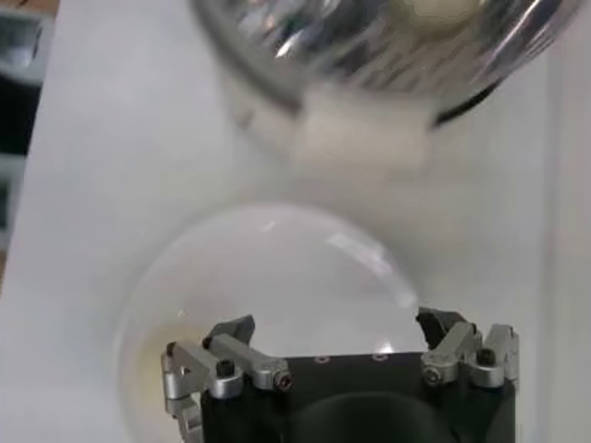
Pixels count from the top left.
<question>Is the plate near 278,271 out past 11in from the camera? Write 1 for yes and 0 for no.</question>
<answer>1</answer>
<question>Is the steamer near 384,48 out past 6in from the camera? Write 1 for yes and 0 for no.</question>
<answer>1</answer>
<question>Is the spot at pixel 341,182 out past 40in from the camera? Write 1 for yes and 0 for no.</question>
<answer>0</answer>
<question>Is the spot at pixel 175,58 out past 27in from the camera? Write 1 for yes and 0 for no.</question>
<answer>0</answer>
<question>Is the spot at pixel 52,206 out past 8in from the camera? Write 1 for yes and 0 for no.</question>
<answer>1</answer>
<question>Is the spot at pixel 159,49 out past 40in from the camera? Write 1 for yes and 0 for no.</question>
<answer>0</answer>
